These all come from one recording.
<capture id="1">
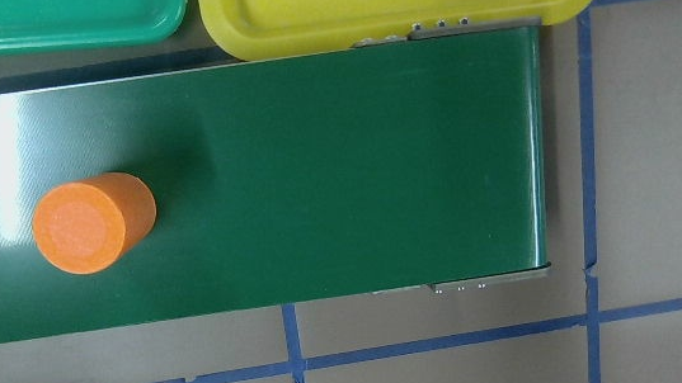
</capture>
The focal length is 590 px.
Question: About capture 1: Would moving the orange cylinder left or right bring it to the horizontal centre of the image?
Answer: Right.

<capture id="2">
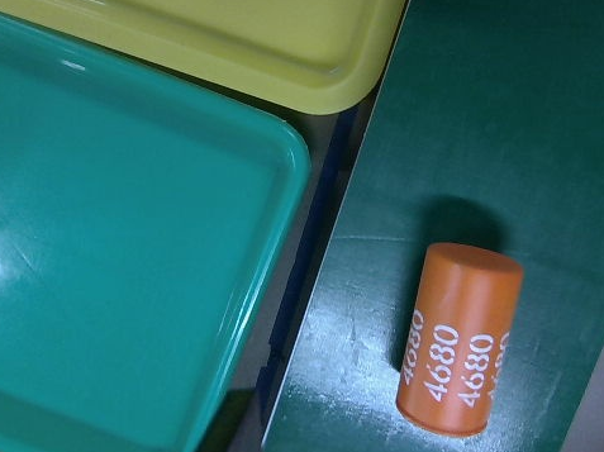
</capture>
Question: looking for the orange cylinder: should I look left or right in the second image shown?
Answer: Right.

